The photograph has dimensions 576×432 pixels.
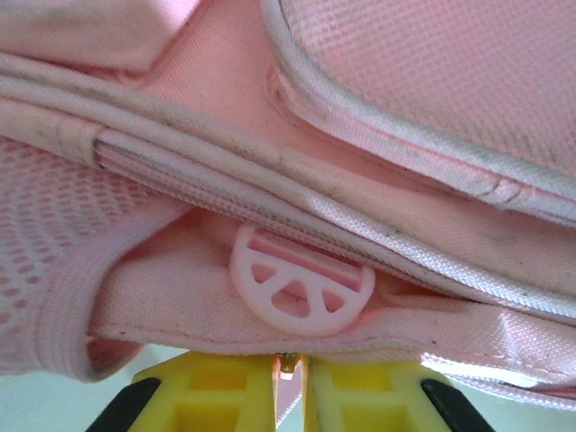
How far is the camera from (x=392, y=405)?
59 mm

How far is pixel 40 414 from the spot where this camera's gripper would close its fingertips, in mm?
165

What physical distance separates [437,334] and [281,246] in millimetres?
35

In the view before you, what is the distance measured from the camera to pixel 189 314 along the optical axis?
68 millimetres

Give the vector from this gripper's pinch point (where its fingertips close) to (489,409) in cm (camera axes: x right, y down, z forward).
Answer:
(9.4, 5.7, 7.1)

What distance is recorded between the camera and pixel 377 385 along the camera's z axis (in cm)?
6.6

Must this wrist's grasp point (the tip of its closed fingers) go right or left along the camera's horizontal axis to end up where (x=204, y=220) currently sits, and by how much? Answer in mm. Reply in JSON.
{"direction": "left", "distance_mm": 20}

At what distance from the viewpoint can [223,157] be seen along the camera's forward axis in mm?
71

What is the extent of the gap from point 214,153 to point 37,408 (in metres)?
0.19

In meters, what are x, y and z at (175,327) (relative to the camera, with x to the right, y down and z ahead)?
(-0.021, 0.021, 0.067)

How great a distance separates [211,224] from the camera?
0.272 ft

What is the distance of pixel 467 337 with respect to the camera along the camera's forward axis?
68 millimetres

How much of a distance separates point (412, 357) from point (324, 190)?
35 mm

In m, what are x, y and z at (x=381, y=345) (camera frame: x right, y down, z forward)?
(0.017, 0.024, 0.065)

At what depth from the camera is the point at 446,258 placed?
7.0 centimetres

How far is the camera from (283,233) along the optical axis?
0.241 feet

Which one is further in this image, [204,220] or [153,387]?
[204,220]

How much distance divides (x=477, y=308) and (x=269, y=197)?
0.05 metres

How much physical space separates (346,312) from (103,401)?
0.551 ft

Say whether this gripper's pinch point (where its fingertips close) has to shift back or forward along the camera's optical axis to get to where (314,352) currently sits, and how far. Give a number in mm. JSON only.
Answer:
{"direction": "back", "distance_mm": 28}

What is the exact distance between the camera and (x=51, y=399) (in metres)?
0.18

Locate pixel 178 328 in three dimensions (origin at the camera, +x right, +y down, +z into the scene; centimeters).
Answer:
(-2.0, 2.1, 6.7)

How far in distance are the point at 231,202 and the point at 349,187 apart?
0.079 feet
